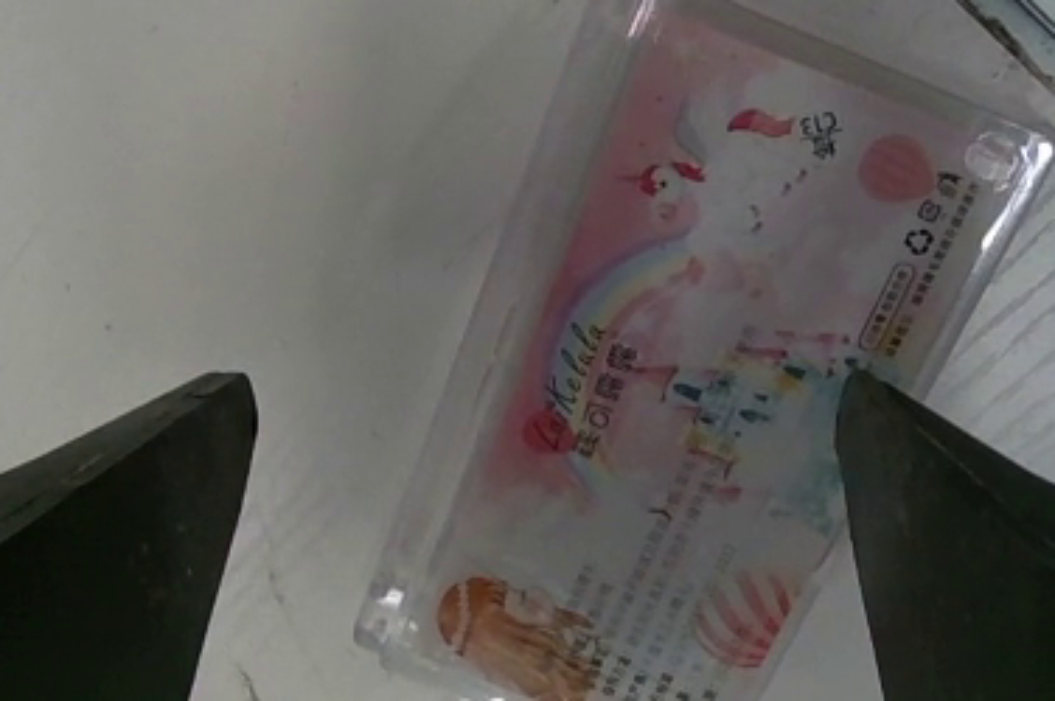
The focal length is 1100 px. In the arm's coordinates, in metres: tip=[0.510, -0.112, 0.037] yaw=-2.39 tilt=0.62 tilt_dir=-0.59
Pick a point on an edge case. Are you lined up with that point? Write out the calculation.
Edge case: at (719, 354)
Spot straight below the gripper: (557, 381)
Error right in the image ≈ 0.023 m
Error up in the image ≈ 0.007 m
Image right, in the arm's axes = (cos(yaw), sin(yaw)) = (cos(-2.39), sin(-2.39)) = (-0.731, -0.683)
Image up, in the arm's axes = (-sin(yaw), cos(yaw)) = (0.683, -0.731)
Move = error right × image right + error up × image up = 0.023 × (-0.731, -0.683) + 0.007 × (0.683, -0.731) = (-0.012, -0.021) m
Target = tip + move = (0.510, -0.112) + (-0.012, -0.021) = (0.498, -0.133) m
Distance to move = √((-0.012)² + (-0.021)²) = 0.024 m
Lined up (within 0.02 m)? 0.024 ≥ 0.02, so no
